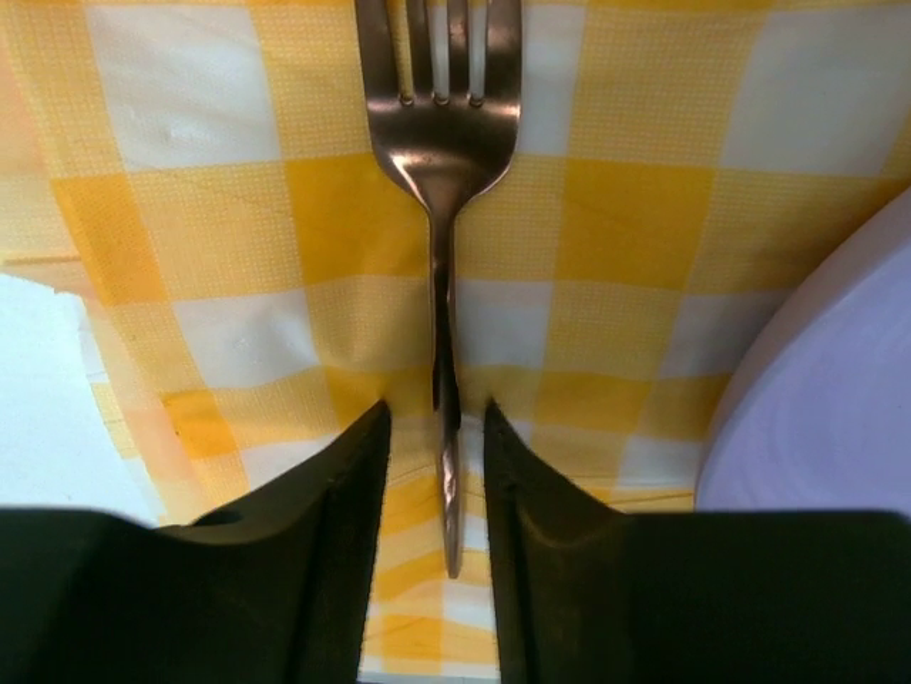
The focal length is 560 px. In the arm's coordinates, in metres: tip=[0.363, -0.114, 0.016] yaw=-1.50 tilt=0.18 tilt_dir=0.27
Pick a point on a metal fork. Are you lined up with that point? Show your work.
Metal fork: pixel (441, 141)
Going straight down, the gripper lands at: (432, 409)
Gap right in the picture ≈ 0.003 m
Gap up in the picture ≈ 0.074 m
Picture right, in the arm's axes = (cos(yaw), sin(yaw)) = (cos(-1.50), sin(-1.50)) = (0.071, -0.997)
Picture up, in the arm's axes = (-sin(yaw), cos(yaw)) = (0.997, 0.071)
Move = gap right × picture right + gap up × picture up = 0.003 × (0.071, -0.997) + 0.074 × (0.997, 0.071) = (0.074, 0.002) m
Goal = tip + move = (0.363, -0.114) + (0.074, 0.002) = (0.437, -0.112) m
Distance to move = √(0.074² + 0.002²) = 0.074 m
Lined up (within 0.02 m)? 0.074 ≥ 0.02, so no
